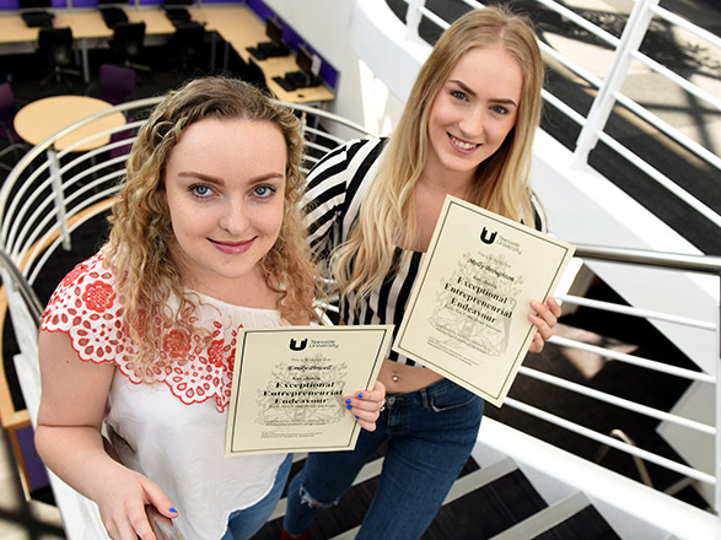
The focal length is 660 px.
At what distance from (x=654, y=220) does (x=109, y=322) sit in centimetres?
245

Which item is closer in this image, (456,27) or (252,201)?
(252,201)

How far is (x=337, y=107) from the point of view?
8.20m

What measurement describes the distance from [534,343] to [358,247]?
50 cm

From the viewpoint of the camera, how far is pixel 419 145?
5.40 ft

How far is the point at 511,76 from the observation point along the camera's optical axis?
4.98ft

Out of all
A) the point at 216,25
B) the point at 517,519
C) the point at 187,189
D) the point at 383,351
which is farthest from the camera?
the point at 216,25

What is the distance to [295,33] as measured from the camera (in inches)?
342

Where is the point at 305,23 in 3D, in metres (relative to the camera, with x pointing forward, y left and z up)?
(8.34, 0.70, 3.14)

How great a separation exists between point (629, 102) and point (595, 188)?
400mm

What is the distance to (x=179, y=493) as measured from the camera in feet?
4.41

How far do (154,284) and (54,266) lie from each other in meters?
4.39

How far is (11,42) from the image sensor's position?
315 inches

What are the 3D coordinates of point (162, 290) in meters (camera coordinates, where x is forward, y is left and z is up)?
(1.21, 0.37, -0.04)

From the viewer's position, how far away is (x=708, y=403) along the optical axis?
552cm

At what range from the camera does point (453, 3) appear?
479 cm

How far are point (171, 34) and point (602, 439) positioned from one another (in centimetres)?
883

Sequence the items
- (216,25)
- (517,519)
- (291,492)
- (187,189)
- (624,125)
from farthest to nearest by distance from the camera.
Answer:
(216,25), (624,125), (517,519), (291,492), (187,189)

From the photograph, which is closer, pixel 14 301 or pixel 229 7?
pixel 14 301

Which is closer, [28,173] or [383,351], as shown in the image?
[383,351]

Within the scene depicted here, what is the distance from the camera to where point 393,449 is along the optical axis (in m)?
1.86

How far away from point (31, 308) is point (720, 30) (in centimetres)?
490

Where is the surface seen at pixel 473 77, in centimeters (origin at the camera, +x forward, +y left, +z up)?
(152, -26, 45)
